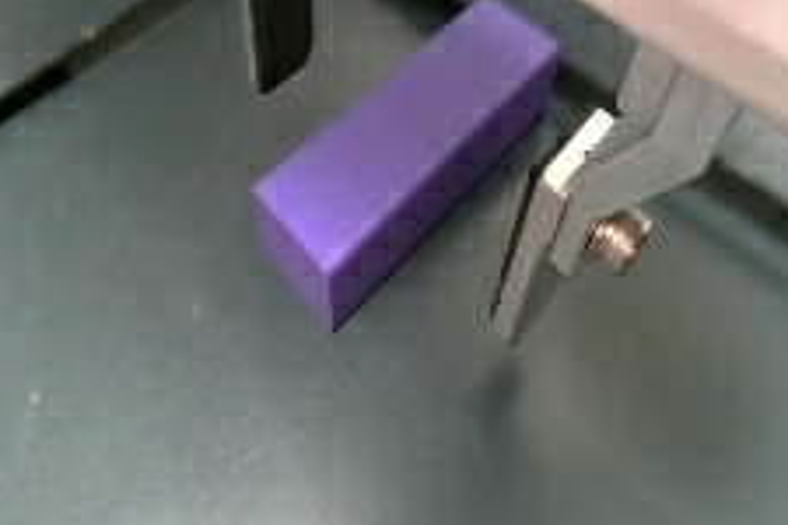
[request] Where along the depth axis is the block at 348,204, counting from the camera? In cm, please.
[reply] Roughly 15 cm
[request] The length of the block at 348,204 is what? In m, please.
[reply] Roughly 0.10 m
